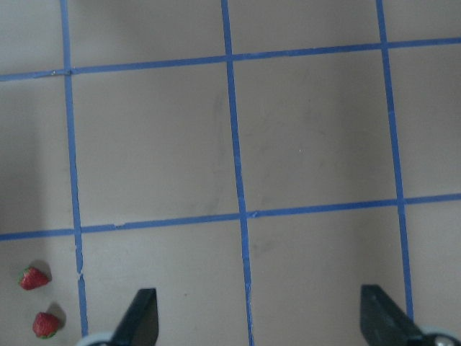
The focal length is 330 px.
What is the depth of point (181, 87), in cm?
49.5
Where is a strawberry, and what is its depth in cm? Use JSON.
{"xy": [32, 277], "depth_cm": 46.9}
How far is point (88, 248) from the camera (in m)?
0.490
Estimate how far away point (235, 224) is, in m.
0.494
